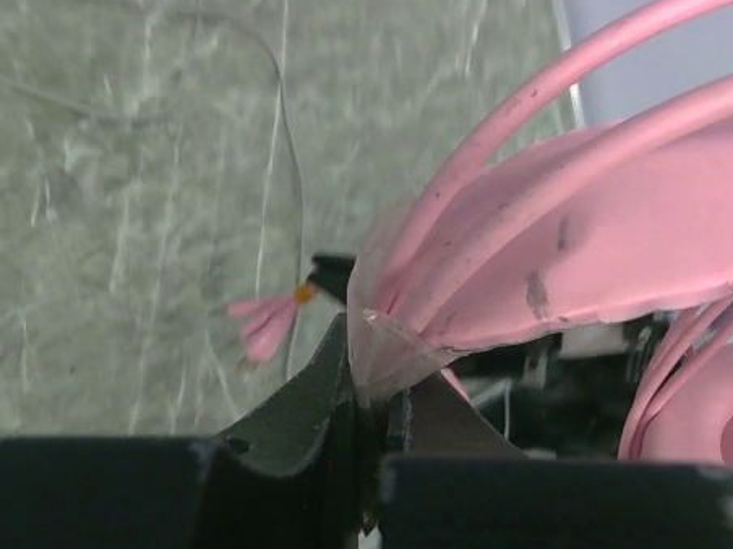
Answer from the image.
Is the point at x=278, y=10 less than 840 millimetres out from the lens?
yes

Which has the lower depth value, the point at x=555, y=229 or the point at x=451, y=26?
the point at x=555, y=229

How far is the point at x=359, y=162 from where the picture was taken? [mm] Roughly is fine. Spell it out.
five hundred sixty-five millimetres

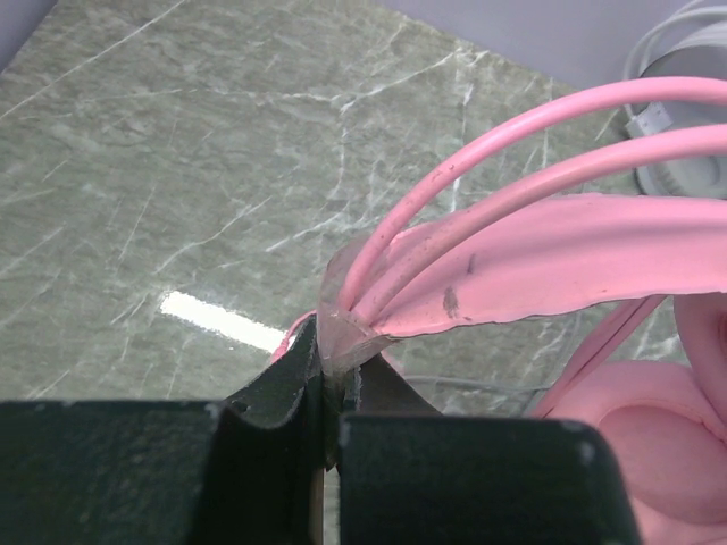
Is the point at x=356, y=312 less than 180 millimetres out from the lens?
yes

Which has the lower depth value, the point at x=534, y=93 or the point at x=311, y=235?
the point at x=311, y=235

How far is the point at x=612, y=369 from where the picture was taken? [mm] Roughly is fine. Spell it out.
two hundred eleven millimetres

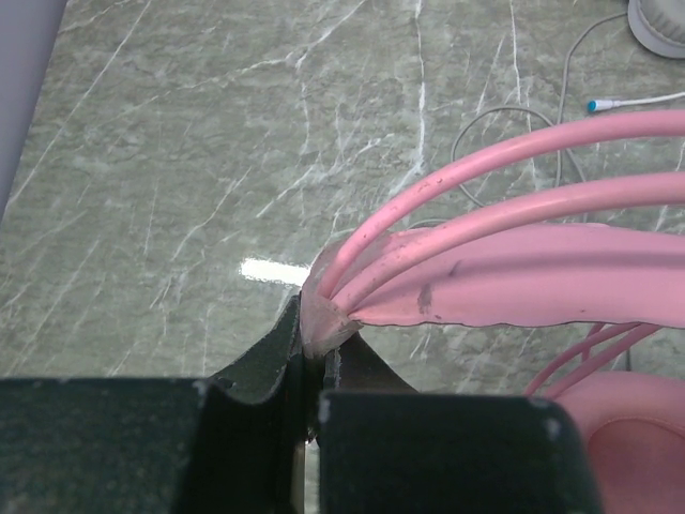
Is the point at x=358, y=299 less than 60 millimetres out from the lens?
no

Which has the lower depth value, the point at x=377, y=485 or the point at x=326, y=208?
the point at x=377, y=485

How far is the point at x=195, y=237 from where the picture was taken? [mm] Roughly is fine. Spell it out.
four hundred fifty-three millimetres

